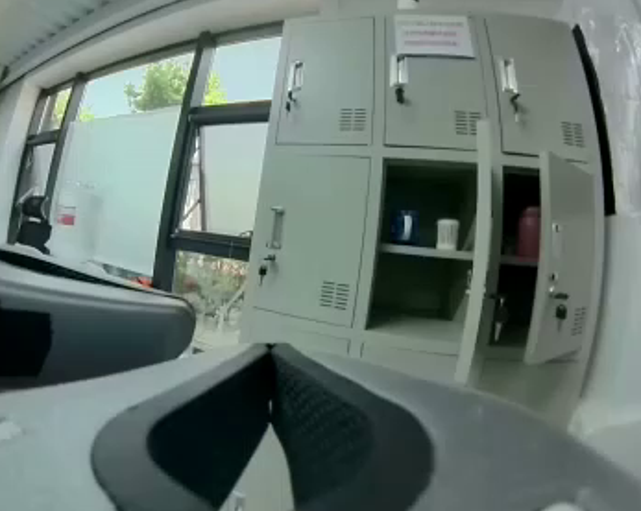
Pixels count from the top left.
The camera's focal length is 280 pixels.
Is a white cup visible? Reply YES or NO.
YES.
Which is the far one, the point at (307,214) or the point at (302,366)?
point at (307,214)
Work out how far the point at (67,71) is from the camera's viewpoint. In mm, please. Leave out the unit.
1828
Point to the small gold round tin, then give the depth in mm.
Small gold round tin not visible.
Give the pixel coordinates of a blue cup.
(405,224)
